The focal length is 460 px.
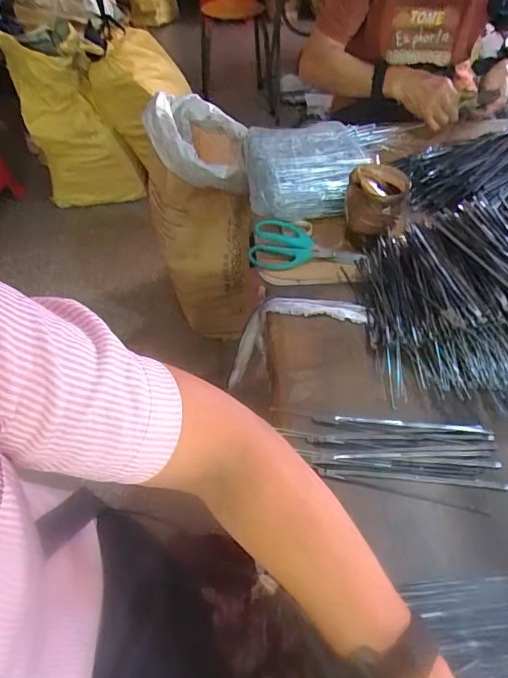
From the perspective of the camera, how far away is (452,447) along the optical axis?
497 mm

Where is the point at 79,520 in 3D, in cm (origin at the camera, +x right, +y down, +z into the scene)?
(-16.9, 17.6, 44.7)

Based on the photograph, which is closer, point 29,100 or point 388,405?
point 388,405

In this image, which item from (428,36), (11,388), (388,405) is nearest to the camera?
(11,388)

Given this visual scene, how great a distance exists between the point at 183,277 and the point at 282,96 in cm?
129.1

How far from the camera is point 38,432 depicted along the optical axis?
0.751 ft

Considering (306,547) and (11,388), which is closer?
(11,388)

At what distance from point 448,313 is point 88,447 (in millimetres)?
433

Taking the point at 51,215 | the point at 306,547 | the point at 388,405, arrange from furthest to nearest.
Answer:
the point at 51,215 > the point at 388,405 > the point at 306,547

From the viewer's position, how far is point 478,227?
58.3cm

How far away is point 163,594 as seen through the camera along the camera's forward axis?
0.417 metres

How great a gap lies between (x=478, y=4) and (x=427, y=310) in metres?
0.792

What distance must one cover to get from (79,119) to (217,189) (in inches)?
29.66

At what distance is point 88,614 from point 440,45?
124.0cm

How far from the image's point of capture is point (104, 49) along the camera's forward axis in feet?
4.261

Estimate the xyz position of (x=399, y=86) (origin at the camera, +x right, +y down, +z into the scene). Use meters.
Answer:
(0.319, -0.551, 1.003)

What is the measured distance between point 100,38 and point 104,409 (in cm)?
143.8

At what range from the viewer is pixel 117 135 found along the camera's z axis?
1.492 meters

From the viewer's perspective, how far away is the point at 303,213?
728 mm

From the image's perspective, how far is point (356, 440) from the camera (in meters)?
0.504

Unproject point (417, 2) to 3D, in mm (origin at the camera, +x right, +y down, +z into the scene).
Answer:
(326, -672, 918)

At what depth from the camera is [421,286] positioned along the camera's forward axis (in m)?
0.582

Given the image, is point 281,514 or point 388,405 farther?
point 388,405
